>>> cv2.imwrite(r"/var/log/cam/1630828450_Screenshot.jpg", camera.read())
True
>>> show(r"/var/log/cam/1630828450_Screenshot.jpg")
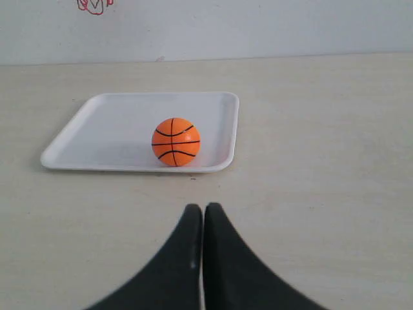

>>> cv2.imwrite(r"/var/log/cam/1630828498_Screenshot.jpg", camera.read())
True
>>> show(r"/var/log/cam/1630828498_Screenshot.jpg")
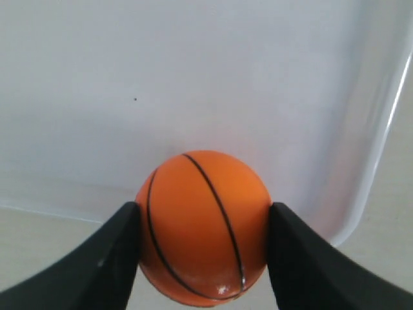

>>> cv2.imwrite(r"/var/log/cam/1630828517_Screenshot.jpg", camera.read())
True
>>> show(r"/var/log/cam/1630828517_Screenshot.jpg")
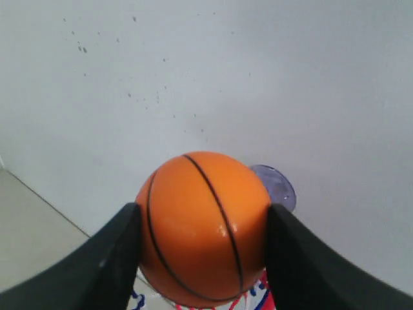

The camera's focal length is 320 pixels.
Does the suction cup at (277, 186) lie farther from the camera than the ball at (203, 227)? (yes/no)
Yes.
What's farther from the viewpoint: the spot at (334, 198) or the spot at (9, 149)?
The spot at (9, 149).
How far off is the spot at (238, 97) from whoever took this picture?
197mm.
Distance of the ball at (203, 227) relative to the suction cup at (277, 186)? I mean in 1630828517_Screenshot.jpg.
108mm.
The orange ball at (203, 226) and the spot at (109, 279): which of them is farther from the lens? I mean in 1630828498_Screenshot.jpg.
The orange ball at (203, 226).
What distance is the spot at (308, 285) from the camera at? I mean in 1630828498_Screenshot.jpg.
78mm.
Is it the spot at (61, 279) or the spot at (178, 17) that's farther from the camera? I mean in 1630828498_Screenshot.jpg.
The spot at (178, 17).
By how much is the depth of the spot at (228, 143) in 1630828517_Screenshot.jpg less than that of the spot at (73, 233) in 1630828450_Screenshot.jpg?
122mm.
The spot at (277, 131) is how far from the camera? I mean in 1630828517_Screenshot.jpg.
188mm.
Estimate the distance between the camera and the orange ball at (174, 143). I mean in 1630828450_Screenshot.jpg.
371mm.
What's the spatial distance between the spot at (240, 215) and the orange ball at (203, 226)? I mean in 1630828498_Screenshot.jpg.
13mm.
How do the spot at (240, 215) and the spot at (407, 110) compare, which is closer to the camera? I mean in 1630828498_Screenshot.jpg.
The spot at (240, 215).
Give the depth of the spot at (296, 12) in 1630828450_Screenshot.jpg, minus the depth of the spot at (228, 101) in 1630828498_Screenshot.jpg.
438mm.
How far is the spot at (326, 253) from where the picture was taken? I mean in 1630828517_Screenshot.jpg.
83mm.
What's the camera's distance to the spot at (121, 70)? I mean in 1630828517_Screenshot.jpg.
271mm.
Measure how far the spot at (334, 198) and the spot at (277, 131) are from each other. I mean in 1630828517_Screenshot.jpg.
49mm.
